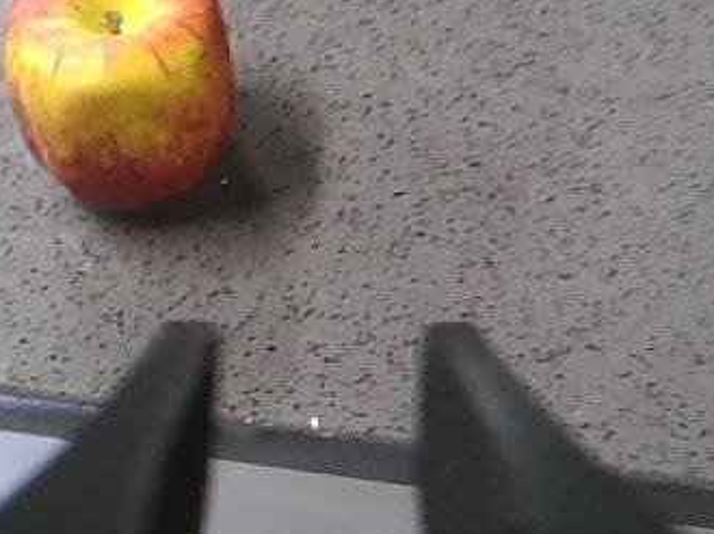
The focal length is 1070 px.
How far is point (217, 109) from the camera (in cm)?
31.9
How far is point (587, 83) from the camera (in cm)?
38.1
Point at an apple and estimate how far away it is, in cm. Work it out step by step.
Pixel: (120, 68)
Opposite edges: (9, 92), (230, 58)
Apparent span = sqrt((230 - 9)**2 + (92 - 58)**2) = 224 px
Actual span ~ 6.3 cm
Depth = focal length * actual span / apparent span = 1070 * 6.3 / 224 = 30.1 cm
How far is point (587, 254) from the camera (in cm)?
34.1
